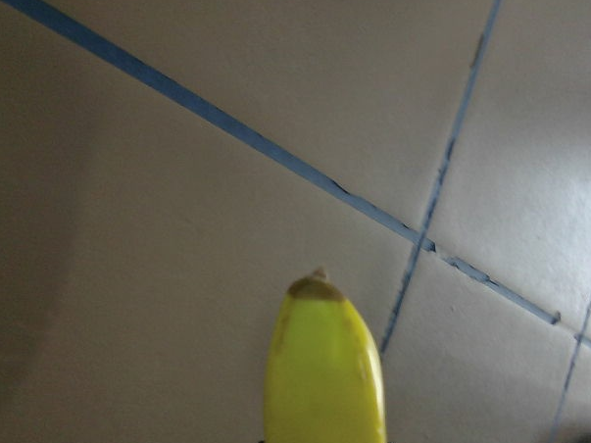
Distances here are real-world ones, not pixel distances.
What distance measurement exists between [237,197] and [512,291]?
1.198 ft

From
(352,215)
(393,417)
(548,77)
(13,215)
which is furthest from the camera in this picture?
(548,77)

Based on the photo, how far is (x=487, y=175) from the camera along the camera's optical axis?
17.77 inches

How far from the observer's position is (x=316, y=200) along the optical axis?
1.084 ft

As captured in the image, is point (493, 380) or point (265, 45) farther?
point (493, 380)

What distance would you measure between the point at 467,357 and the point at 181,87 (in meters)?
0.389

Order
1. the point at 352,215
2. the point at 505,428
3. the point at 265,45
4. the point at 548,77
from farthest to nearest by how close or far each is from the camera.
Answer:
the point at 505,428, the point at 548,77, the point at 352,215, the point at 265,45

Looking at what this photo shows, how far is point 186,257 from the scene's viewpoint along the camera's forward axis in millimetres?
278

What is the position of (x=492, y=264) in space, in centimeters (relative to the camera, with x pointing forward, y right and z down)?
(47.9, 20.7, 4.5)

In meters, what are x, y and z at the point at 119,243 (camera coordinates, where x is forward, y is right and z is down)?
(0.254, -0.098, 0.012)

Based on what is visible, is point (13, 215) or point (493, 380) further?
point (493, 380)

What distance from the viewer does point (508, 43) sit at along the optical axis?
44.3 centimetres

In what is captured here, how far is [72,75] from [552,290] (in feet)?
1.869

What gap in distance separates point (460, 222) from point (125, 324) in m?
0.314

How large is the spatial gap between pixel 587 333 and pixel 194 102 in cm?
65.0

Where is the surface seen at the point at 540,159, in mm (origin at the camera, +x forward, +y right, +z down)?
(508, 273, -69)

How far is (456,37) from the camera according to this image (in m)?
0.397

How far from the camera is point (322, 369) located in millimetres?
125

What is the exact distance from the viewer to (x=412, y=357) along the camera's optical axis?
419mm

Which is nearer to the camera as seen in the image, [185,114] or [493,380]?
[185,114]

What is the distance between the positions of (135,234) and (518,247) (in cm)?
41.9

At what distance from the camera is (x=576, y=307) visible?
0.613 meters

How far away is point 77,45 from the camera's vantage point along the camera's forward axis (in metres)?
0.229
